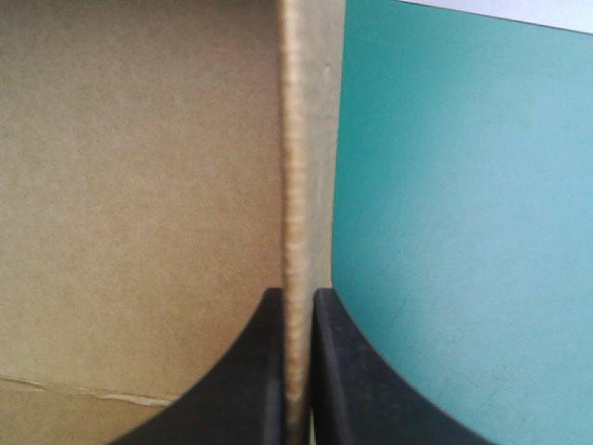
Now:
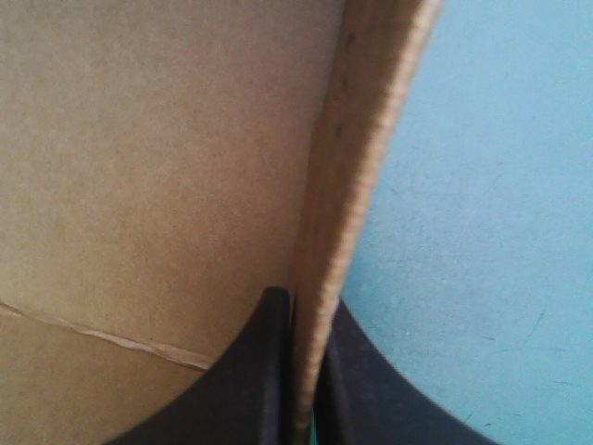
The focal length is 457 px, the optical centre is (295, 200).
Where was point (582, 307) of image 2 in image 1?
out of view
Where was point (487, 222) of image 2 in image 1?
hidden
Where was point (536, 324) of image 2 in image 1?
out of view
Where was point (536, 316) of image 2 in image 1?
out of view
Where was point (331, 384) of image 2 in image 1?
on the gripper
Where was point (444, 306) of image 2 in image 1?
out of view
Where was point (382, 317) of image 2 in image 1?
out of view
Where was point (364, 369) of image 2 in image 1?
on the gripper
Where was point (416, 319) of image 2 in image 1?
out of view
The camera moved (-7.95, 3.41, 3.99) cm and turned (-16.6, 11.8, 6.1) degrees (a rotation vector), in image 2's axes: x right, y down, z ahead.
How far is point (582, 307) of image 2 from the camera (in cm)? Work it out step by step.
Match in image 1: out of view, so can't triangulate
Depth by eye ≈ 31.3 cm
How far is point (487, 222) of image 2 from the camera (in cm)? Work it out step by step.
Match in image 1: hidden, so can't triangulate
Depth by eye ≈ 32.2 cm
